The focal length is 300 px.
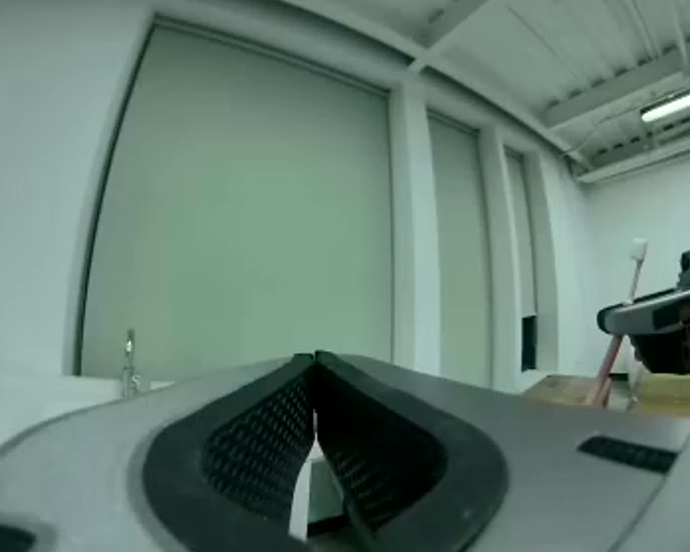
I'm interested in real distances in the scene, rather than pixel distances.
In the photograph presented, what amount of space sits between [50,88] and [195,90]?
0.690 m

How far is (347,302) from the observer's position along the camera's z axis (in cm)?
163.4

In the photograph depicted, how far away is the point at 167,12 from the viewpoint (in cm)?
99.8

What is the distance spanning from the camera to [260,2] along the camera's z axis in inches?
46.15

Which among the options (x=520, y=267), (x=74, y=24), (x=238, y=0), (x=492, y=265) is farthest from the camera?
(x=520, y=267)

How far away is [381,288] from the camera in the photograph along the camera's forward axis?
176.4 cm

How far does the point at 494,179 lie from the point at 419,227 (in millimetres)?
1134

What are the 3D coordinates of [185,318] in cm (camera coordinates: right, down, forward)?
(-67.1, 20.6, 119.0)

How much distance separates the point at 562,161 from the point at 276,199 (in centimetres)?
363.0

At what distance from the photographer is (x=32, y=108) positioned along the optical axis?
663 mm

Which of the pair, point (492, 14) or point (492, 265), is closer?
point (492, 14)

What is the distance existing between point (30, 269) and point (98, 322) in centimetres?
34.6

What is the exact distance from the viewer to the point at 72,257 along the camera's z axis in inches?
32.19

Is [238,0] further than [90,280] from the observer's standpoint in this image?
Yes

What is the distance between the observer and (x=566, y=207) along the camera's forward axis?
3.038m

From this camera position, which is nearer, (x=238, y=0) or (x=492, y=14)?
(x=238, y=0)

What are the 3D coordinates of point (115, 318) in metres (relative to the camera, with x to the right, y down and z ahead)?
(-0.916, 0.219, 1.032)

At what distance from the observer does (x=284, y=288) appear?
56.68 inches

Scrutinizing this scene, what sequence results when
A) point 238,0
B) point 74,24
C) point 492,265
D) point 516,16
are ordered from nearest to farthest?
point 74,24
point 238,0
point 516,16
point 492,265

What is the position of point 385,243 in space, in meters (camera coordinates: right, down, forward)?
(0.244, -0.190, 1.792)

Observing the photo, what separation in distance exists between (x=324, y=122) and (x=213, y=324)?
1261 mm

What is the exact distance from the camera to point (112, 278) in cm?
102.0

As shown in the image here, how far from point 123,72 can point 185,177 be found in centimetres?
56.6
